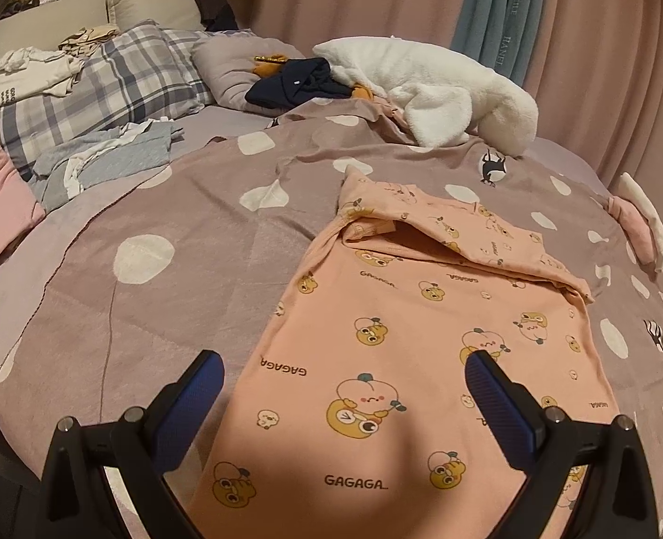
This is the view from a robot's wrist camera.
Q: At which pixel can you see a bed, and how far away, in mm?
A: column 168, row 292, 203 mm
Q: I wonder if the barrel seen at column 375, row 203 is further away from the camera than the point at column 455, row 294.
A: no barrel visible
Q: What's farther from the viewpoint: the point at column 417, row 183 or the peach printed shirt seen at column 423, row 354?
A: point at column 417, row 183
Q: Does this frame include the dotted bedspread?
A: yes
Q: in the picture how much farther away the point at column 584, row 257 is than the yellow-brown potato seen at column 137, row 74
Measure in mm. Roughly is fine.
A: can't see any yellow-brown potato
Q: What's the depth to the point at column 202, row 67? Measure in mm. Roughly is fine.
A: 592
